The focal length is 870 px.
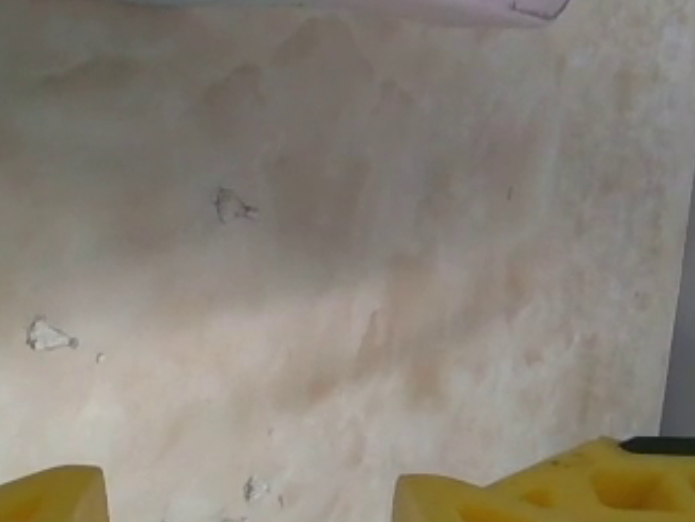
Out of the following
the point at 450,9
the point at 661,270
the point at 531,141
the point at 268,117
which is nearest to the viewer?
the point at 450,9

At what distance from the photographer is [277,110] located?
0.633ft

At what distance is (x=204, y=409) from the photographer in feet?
0.623

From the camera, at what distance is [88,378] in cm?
15.9

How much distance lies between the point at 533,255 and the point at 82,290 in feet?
0.736

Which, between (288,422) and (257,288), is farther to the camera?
(288,422)

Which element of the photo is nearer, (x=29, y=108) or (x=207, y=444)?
(x=29, y=108)

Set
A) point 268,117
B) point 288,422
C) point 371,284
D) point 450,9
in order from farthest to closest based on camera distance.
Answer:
point 371,284 > point 288,422 > point 268,117 > point 450,9

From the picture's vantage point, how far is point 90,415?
0.162 metres

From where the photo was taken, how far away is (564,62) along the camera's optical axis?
33.7cm

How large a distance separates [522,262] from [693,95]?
0.811ft

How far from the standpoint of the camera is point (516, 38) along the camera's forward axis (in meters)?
0.296

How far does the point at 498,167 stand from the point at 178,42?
0.532ft

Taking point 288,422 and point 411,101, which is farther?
point 411,101

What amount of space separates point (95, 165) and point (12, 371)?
3.9 cm

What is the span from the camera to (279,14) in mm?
187

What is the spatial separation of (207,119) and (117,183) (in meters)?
0.026

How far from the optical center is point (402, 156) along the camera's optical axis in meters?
0.245

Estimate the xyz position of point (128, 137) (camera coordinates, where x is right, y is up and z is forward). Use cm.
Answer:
(-4.1, 2.3, 15.7)

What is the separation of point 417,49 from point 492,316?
0.115m

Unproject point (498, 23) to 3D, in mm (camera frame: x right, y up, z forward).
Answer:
(20, 31, 114)

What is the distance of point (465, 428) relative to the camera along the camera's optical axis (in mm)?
315

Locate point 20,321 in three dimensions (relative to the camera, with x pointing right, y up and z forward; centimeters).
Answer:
(-5.6, -1.0, 14.4)
